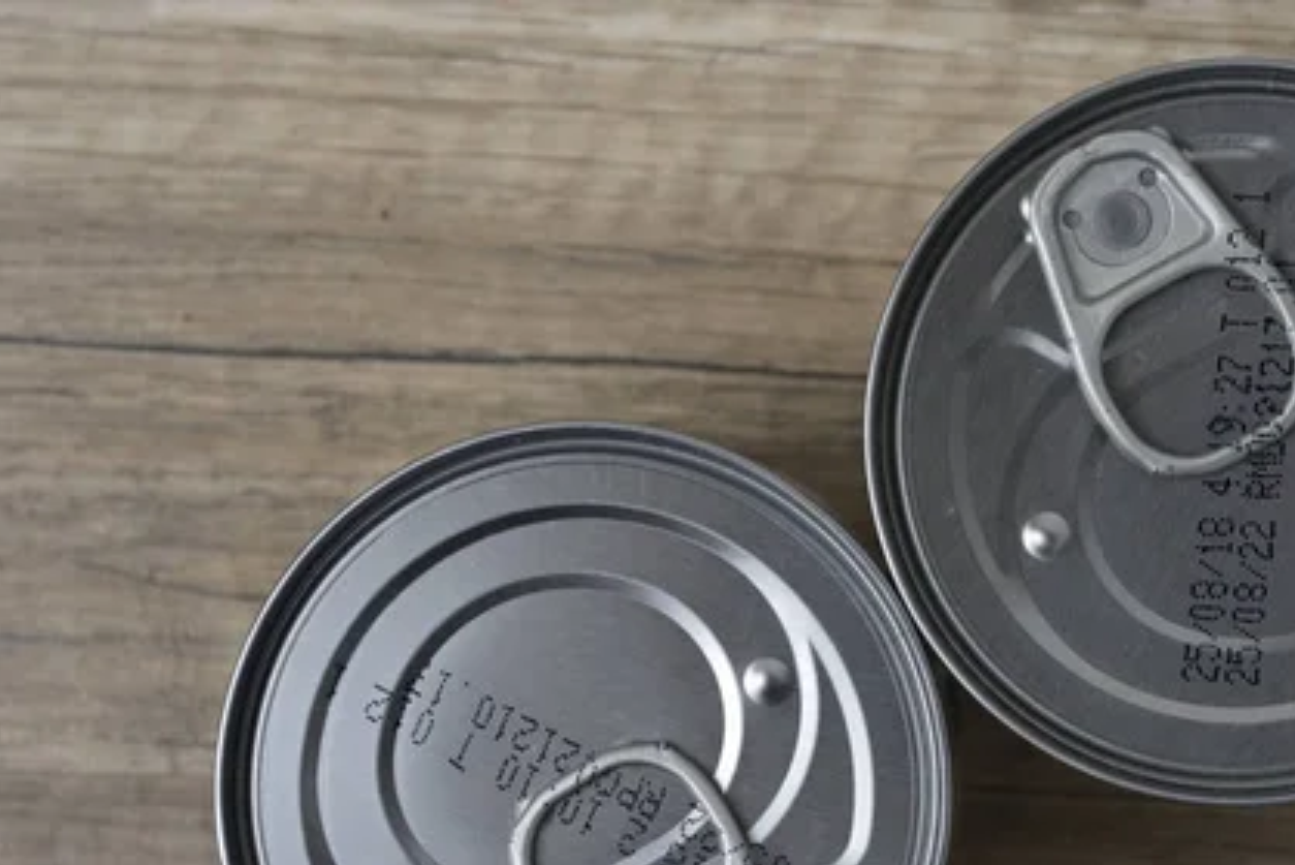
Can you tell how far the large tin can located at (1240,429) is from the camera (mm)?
265 mm.
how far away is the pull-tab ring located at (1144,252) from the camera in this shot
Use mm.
267 mm.
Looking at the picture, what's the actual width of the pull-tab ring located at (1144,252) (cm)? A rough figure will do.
2 cm.
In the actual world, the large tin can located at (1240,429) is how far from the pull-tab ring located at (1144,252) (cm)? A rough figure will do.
2 cm.
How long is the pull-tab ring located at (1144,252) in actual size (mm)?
35 mm.
